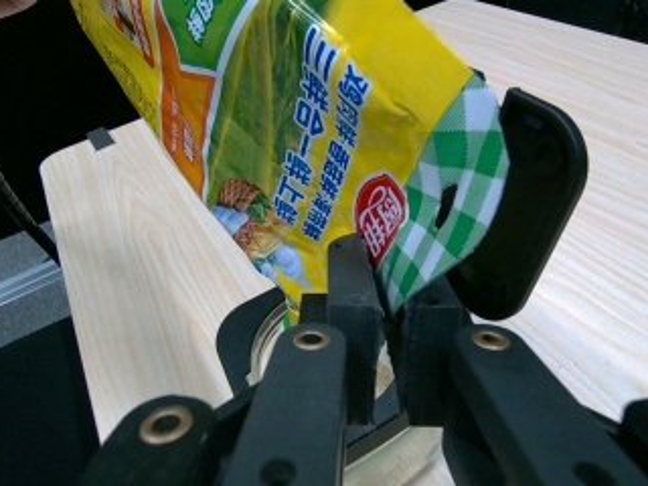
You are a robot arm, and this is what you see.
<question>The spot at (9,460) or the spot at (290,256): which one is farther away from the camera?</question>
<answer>The spot at (9,460).</answer>
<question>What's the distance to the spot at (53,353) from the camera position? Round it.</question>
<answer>Approximately 15 inches.</answer>
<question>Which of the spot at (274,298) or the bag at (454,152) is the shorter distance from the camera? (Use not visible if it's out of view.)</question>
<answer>The bag at (454,152).</answer>
